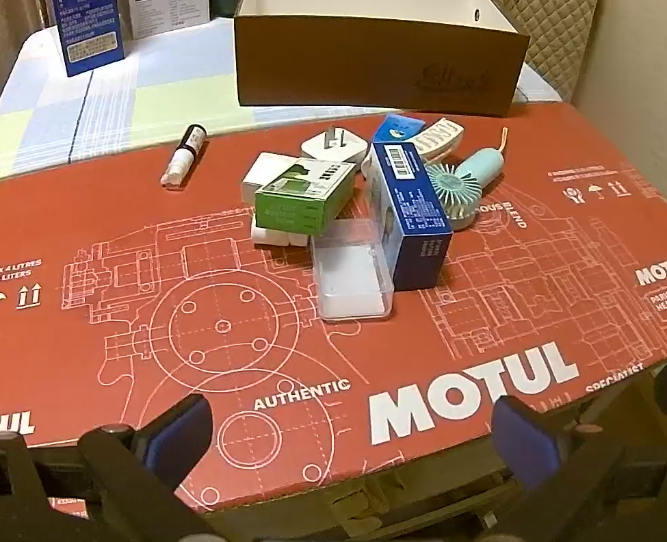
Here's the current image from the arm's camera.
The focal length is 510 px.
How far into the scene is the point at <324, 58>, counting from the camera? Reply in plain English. 53.6 centimetres.
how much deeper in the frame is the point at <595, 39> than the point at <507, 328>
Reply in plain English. The point at <595, 39> sits 66.7 centimetres further back.
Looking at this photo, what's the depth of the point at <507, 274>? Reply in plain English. Estimated at 42.6 centimetres.
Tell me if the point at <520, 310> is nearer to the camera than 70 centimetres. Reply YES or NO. YES
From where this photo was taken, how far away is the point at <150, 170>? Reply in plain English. Maybe 50.0 centimetres.
